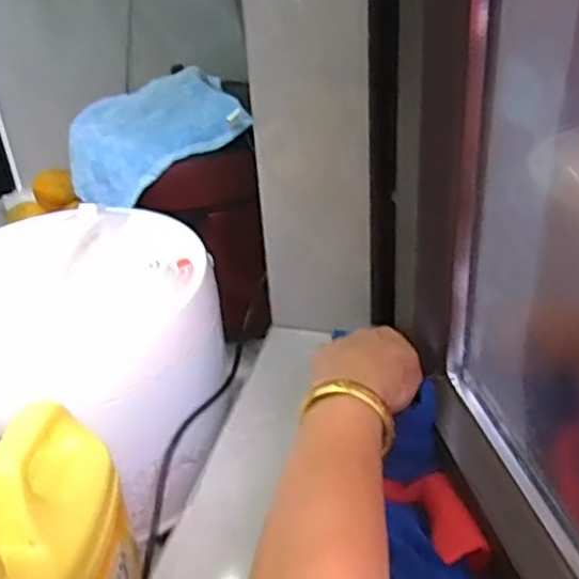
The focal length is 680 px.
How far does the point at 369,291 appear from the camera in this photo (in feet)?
1.957

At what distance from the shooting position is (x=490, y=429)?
499 mm

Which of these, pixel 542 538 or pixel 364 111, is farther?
pixel 364 111

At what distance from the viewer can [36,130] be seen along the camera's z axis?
3.635 feet

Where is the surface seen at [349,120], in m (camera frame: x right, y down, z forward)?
(0.046, -0.130, 0.519)

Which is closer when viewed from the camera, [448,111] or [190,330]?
[448,111]

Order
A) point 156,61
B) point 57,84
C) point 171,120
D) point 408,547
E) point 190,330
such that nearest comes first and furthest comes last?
point 408,547
point 190,330
point 171,120
point 156,61
point 57,84

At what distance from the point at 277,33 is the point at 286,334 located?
28.9 centimetres

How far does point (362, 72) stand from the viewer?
1.619ft

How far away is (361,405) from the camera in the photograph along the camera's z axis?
1.400 feet

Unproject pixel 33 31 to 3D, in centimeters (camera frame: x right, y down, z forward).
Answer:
(-38.0, -38.3, 100.6)

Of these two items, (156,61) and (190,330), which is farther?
(156,61)

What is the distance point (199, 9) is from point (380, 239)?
1.723 feet

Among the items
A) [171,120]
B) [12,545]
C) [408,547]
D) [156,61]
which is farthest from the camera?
[156,61]

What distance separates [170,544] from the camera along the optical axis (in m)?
0.489

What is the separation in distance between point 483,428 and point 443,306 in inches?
3.67

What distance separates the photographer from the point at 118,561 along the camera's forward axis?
488 mm

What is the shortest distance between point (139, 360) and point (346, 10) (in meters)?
0.309

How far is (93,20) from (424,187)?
70.5cm

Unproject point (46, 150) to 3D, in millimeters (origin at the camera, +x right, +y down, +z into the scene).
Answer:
(-399, -230, 1122)

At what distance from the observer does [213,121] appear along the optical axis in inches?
29.02

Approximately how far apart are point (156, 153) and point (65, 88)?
429 mm

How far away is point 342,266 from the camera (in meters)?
0.600
